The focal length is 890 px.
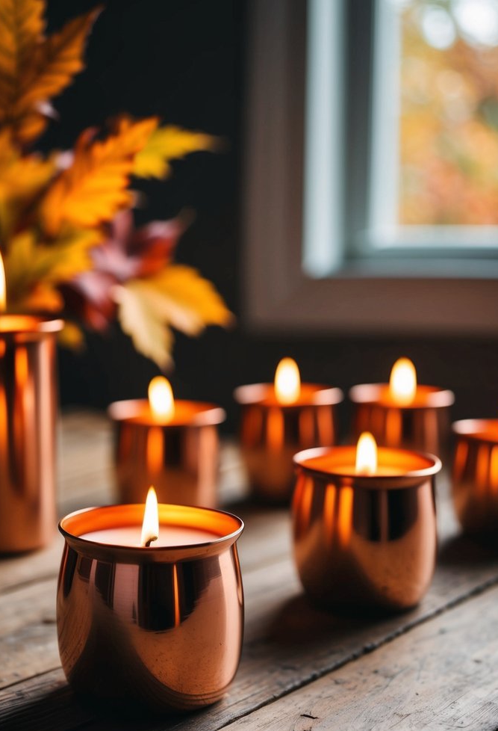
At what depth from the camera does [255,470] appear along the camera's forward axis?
37.7 inches

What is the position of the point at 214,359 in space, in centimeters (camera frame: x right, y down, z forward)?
(-6, -1, 147)

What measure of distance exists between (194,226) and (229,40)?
29cm

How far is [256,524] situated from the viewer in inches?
35.3

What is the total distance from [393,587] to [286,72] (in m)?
0.91

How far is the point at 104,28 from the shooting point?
4.84 feet

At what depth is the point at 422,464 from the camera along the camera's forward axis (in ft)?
2.41

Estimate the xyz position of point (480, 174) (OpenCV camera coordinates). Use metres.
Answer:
(0.36, -0.30, 1.41)

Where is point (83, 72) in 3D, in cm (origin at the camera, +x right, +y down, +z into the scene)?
(-28, -50, 151)

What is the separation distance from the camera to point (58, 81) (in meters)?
0.80

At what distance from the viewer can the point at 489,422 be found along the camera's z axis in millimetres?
927

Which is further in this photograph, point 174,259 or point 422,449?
point 174,259

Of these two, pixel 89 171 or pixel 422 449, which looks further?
pixel 422 449

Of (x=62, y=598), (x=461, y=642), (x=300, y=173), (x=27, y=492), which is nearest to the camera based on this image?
(x=62, y=598)

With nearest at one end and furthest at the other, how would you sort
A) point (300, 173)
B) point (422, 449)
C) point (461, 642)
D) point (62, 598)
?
1. point (62, 598)
2. point (461, 642)
3. point (422, 449)
4. point (300, 173)

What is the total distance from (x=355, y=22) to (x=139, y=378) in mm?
674

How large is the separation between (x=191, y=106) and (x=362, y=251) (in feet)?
1.18

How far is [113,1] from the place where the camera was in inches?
57.6

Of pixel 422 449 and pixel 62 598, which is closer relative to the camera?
pixel 62 598

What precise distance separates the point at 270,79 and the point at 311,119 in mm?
87

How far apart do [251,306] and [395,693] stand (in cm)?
90

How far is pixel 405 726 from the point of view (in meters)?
0.50

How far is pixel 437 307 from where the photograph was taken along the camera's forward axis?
127 cm
